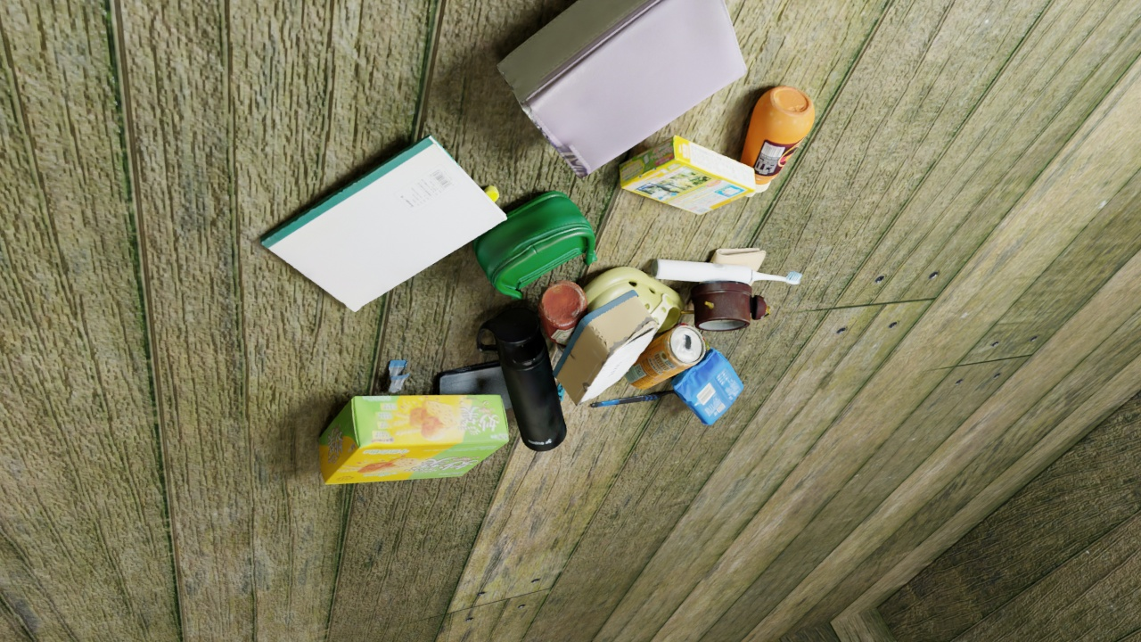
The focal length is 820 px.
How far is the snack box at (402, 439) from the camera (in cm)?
109.1
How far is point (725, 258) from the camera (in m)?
1.146
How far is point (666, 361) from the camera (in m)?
1.136
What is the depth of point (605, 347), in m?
0.964
